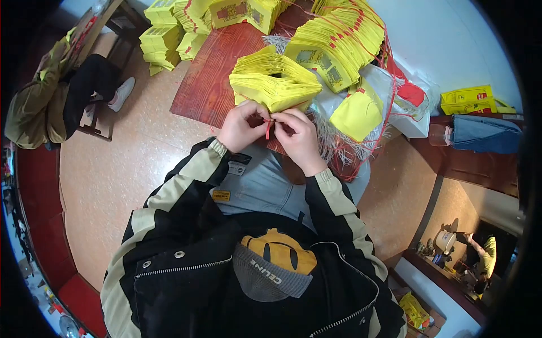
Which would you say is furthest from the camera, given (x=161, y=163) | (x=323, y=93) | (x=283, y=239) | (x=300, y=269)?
(x=161, y=163)

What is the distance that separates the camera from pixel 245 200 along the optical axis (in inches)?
17.47

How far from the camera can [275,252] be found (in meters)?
0.257

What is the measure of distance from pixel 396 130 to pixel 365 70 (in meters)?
0.449

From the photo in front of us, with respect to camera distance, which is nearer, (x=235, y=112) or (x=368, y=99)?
(x=235, y=112)

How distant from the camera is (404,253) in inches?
40.61

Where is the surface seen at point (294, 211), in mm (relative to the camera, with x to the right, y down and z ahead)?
(76, 109, 455)

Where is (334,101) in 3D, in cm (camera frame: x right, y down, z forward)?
(20.5, -20.6, 45.6)

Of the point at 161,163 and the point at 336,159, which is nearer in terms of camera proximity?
the point at 336,159

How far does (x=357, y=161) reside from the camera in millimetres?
496

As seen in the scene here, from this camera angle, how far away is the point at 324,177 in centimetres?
36.0

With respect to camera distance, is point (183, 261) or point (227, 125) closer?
point (183, 261)

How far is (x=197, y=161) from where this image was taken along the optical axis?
322 millimetres

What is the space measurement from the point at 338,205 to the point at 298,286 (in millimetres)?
196

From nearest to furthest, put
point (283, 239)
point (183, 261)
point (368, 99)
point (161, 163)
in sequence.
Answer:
point (183, 261), point (283, 239), point (368, 99), point (161, 163)

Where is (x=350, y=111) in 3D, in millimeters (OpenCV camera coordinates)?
(240, -169, 426)

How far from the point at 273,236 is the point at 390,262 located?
1448mm

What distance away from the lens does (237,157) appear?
1.516 feet

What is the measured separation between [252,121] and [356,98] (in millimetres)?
297

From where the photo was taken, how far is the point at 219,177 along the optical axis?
1.147 feet

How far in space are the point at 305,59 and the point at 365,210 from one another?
3.304ft

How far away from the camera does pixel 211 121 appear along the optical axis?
1.456 ft

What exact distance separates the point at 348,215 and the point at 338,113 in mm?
282
